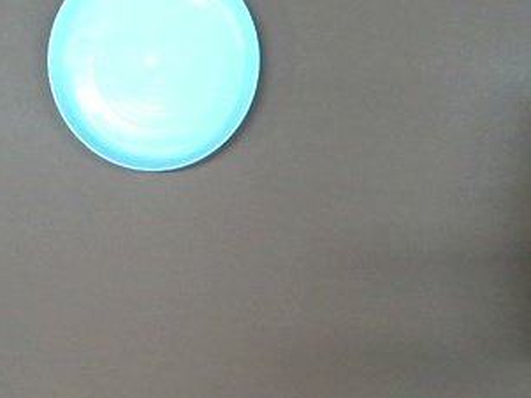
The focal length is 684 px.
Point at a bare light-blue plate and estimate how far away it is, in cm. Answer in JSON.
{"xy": [153, 60], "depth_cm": 60.0}
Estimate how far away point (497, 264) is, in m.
0.623
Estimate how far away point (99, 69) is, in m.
0.604
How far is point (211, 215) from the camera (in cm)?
63.0
